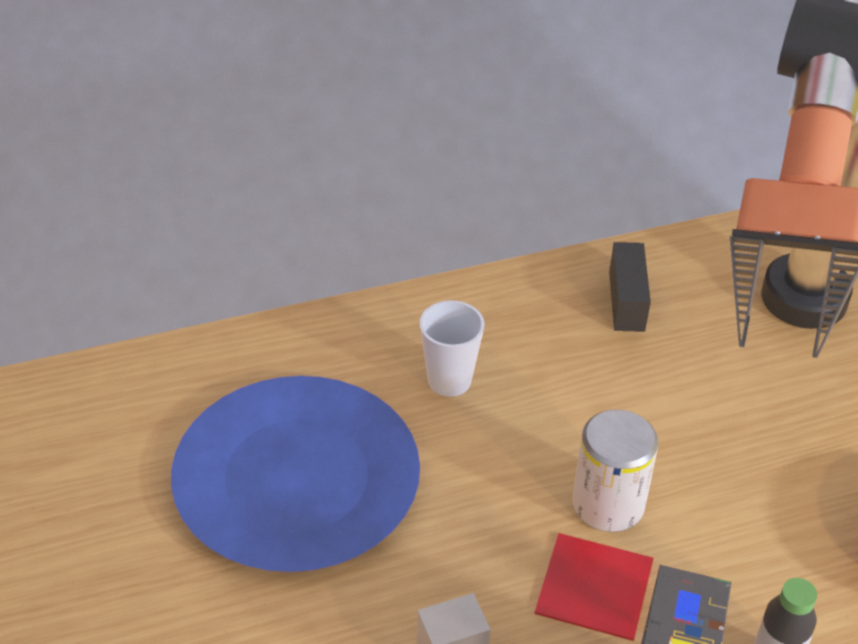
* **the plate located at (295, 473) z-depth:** 5 feet
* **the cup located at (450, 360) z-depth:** 5 feet
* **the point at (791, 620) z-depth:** 4 feet
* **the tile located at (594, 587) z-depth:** 5 feet
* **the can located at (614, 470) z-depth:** 4 feet
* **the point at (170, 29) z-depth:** 11 feet
